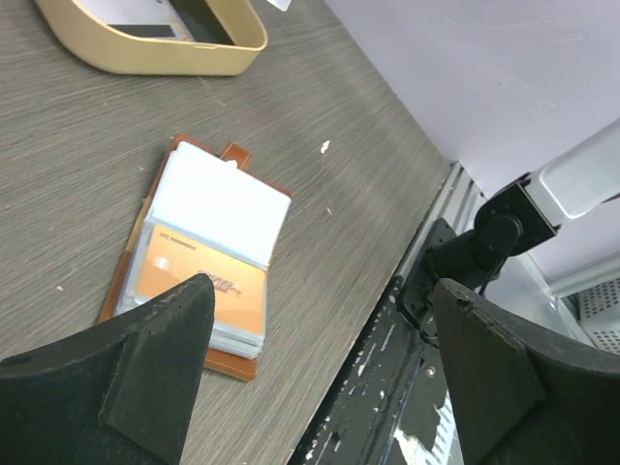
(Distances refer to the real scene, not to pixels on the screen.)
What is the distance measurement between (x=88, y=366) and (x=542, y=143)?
73.1 cm

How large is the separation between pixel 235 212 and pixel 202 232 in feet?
0.098

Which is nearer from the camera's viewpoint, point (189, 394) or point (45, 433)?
point (45, 433)

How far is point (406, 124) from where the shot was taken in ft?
2.155

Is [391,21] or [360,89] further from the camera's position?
[391,21]

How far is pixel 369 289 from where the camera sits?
40.7 cm

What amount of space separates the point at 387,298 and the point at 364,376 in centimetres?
9.3

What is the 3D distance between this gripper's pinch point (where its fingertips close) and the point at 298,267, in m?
0.210

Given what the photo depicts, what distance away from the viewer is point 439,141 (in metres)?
0.720

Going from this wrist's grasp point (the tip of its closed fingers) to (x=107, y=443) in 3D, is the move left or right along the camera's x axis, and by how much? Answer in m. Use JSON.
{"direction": "left", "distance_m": 0.042}

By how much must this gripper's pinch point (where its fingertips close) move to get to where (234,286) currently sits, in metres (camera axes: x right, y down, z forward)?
(-0.055, 0.018, 0.137)

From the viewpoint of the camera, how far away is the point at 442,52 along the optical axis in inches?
25.52

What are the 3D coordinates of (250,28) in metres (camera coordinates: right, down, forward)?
(-0.058, -0.201, 0.415)

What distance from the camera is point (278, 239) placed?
0.357 meters

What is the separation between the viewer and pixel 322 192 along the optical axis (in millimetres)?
428

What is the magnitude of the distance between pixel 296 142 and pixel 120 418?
381 mm

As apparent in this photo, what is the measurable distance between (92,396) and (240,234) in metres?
0.239

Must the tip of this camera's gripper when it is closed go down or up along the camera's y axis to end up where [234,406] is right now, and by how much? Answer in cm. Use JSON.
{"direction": "down", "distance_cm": 9.1}

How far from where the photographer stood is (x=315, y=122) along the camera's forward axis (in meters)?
0.482

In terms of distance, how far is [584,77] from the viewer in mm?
583

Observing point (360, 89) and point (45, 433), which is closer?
point (45, 433)

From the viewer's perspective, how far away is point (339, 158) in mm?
479

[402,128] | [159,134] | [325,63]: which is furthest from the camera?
[402,128]

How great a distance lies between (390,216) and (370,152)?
0.094 meters

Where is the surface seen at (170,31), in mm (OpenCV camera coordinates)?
(-118, -170, 358)

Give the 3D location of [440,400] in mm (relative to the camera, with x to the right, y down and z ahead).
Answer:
(124, 160, 390)

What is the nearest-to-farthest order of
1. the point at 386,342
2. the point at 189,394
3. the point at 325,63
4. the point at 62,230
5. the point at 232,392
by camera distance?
1. the point at 189,394
2. the point at 62,230
3. the point at 232,392
4. the point at 386,342
5. the point at 325,63
